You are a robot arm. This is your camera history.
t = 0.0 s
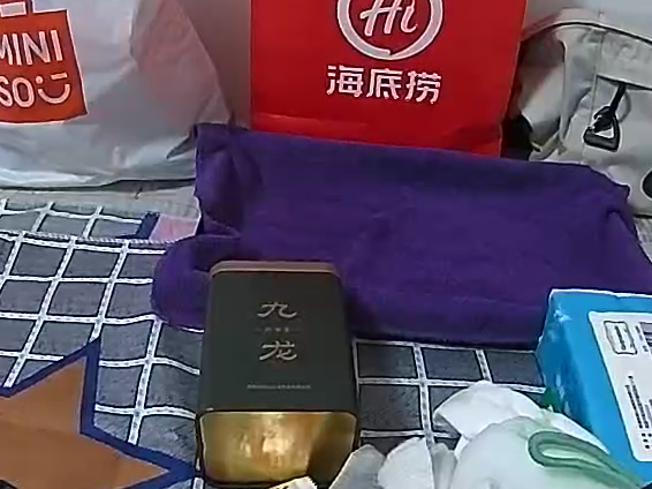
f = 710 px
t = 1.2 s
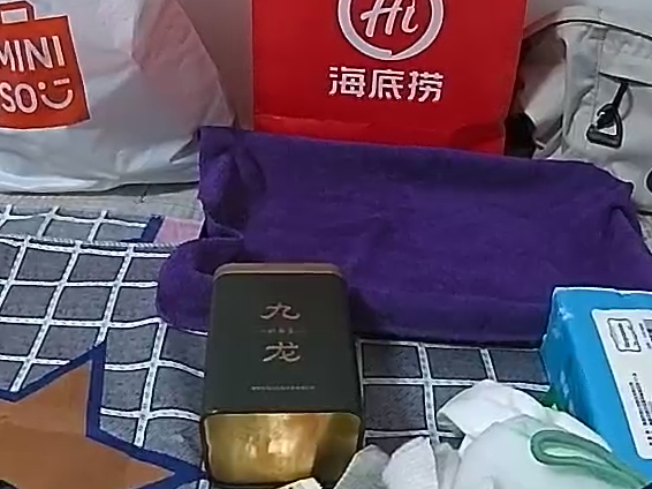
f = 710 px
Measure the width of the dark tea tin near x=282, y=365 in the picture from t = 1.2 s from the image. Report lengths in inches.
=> It's about 3.1 inches across.
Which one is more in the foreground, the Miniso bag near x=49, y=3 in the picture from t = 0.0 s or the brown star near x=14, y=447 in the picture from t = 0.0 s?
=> The brown star is closest.
